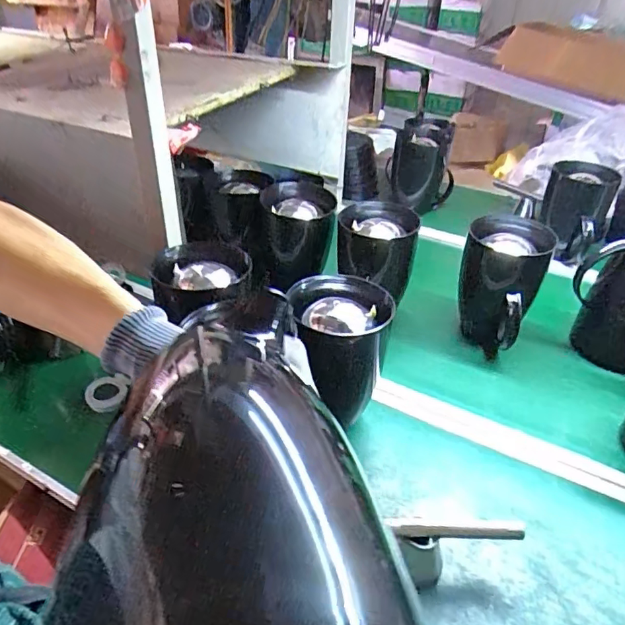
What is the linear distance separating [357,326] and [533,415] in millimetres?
312

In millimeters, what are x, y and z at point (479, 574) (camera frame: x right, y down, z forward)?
(176, 275, 529)

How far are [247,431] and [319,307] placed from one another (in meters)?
0.382

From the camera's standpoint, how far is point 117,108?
868mm

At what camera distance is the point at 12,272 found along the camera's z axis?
0.345 m

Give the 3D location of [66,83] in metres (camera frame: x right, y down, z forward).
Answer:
(-0.490, -0.456, 1.004)

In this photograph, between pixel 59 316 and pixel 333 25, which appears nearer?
pixel 59 316

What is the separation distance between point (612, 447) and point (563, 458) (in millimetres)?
86

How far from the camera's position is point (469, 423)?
69.9cm

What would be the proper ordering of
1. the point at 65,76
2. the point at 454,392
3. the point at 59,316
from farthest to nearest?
the point at 65,76, the point at 454,392, the point at 59,316

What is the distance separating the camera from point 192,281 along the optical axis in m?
0.687

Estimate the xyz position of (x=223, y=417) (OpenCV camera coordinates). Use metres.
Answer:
(-0.045, 0.053, 0.256)

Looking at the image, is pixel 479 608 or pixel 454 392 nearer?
pixel 479 608

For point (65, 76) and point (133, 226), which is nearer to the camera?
point (133, 226)

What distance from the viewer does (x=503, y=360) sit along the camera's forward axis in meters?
0.812

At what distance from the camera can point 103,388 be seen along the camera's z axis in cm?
69.2

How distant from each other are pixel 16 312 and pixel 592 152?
2.035 metres

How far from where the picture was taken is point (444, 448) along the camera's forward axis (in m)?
0.660

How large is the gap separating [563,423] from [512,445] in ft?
0.323

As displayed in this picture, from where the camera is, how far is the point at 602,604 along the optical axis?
19.99 inches

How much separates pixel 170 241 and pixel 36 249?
1.377 ft

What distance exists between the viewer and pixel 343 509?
0.196m

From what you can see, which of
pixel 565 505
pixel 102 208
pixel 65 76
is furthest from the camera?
pixel 65 76
